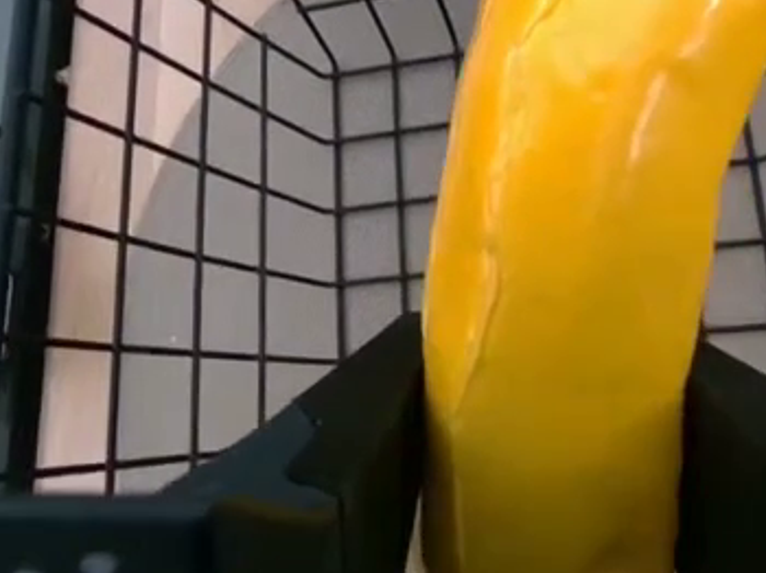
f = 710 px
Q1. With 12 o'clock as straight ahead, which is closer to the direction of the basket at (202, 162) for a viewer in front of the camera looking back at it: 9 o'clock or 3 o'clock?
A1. 3 o'clock

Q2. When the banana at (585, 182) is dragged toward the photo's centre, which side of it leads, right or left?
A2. Left

